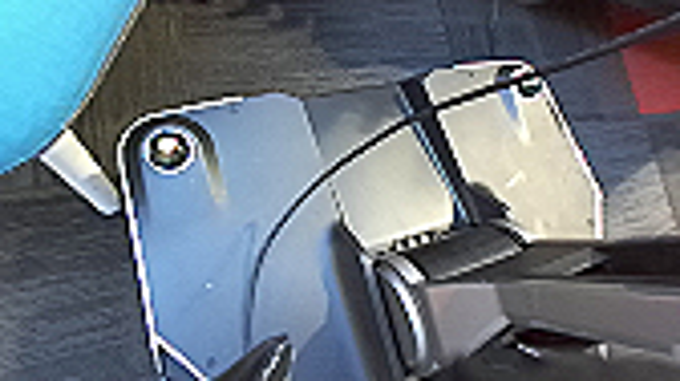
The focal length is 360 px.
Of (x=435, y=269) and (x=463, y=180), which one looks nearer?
(x=435, y=269)

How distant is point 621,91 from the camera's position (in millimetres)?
1049

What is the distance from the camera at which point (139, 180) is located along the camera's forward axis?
39.7 centimetres

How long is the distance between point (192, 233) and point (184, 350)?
12.1 cm

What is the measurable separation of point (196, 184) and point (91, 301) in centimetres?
34.9

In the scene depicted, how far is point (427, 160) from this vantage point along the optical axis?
54.4 centimetres

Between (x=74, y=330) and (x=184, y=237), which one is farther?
(x=74, y=330)

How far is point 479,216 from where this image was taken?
50.4cm

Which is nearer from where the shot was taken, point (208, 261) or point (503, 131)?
point (208, 261)

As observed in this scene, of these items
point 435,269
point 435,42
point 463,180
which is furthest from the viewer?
point 435,42

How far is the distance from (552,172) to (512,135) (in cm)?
8.4

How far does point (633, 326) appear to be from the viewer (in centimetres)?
18.7

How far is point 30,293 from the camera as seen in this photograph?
0.565 m

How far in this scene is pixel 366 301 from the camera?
41.1cm

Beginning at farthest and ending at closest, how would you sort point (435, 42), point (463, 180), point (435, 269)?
point (435, 42)
point (463, 180)
point (435, 269)

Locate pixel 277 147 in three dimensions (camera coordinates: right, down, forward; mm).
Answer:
(-73, -66, 455)

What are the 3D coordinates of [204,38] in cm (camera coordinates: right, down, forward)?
(-26.8, -33.2, 74.2)

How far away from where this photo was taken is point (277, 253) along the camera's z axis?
0.417 metres

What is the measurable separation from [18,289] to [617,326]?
747 mm

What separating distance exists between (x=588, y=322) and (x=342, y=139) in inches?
14.83

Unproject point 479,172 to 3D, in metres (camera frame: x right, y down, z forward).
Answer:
(0.207, -0.041, 0.520)

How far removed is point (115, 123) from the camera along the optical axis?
2.169 ft

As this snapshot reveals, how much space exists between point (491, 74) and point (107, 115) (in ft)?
2.218
